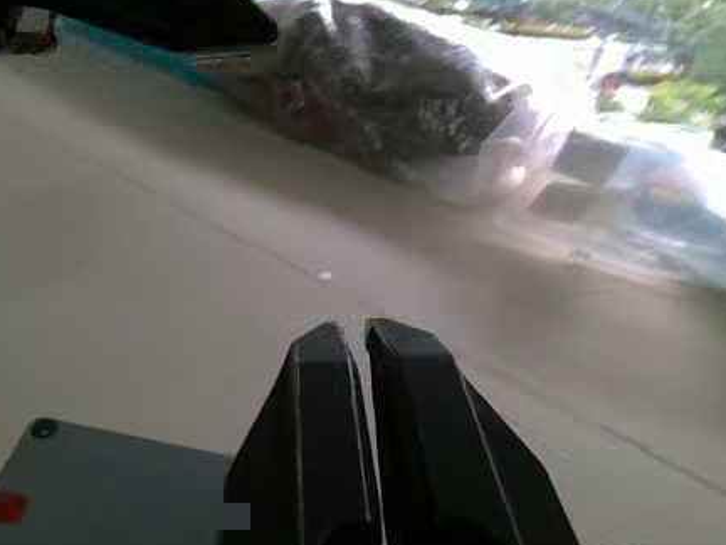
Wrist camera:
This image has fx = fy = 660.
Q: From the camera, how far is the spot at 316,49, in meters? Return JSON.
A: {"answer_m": 0.490}
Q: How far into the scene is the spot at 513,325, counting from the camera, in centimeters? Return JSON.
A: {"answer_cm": 36.1}
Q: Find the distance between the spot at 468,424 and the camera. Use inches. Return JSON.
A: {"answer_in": 2.8}
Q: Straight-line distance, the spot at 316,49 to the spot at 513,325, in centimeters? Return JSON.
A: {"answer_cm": 25.7}
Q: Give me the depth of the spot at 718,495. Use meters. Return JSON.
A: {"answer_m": 0.277}
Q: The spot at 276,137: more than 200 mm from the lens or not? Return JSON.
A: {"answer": true}
